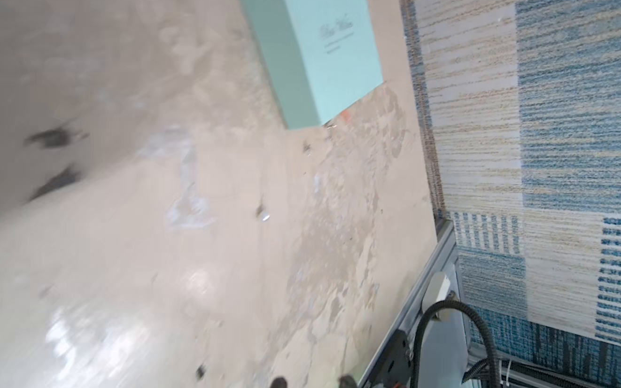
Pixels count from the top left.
Q: Say which is more distant from the camera: the closed mint box @ 320,34 or pixel 77,206.
A: closed mint box @ 320,34
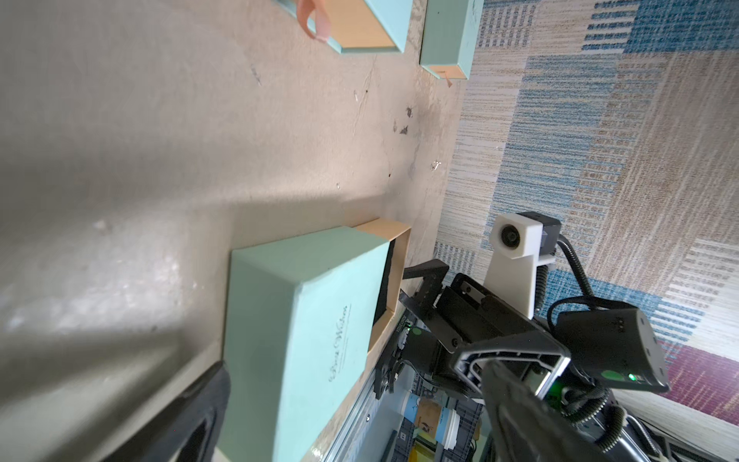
Q: Say which is more distant from the camera: pixel 542,219 or pixel 371,269.
A: pixel 542,219
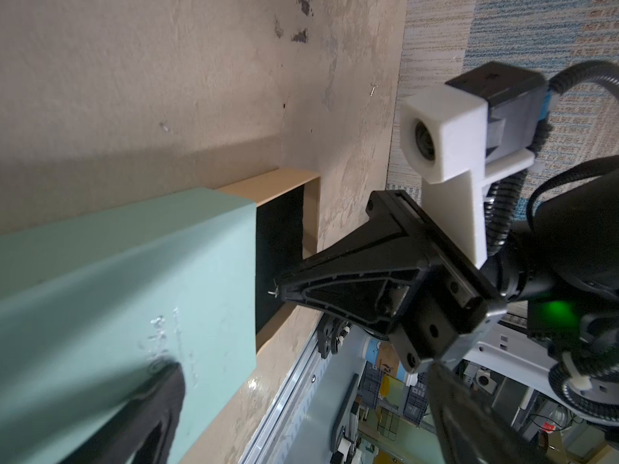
Q: Say which is more distant from the camera: pixel 255,150 or pixel 157,171.
A: pixel 255,150
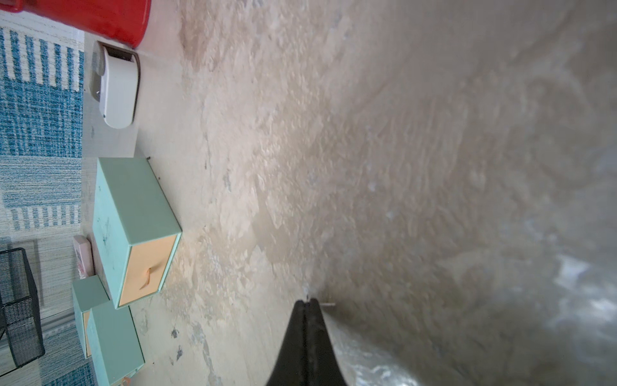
Q: Say which is more distant from the camera: the thin pale pin @ 328,304 or pixel 207,204.
A: pixel 207,204
